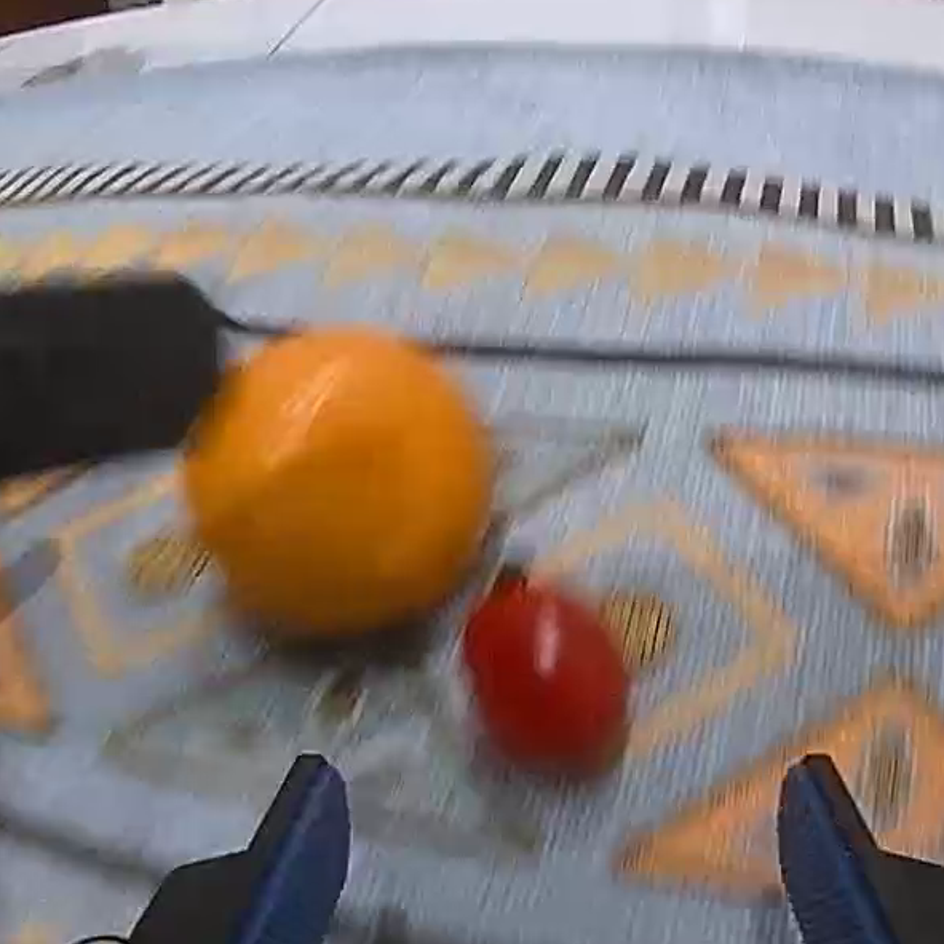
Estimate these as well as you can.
Hmm, which would you say is smaller in real life, the orange seen at (x=339, y=462) or the small red cherry tomato seen at (x=543, y=663)?
Answer: The small red cherry tomato
quick one: in the image, would the orange seen at (x=339, y=462) go down or up to get to the small red cherry tomato seen at (x=543, y=663)?
Answer: Down
Getting the small red cherry tomato seen at (x=543, y=663) to the orange seen at (x=339, y=462) means moving it which way on screen, right or left?
Answer: Left
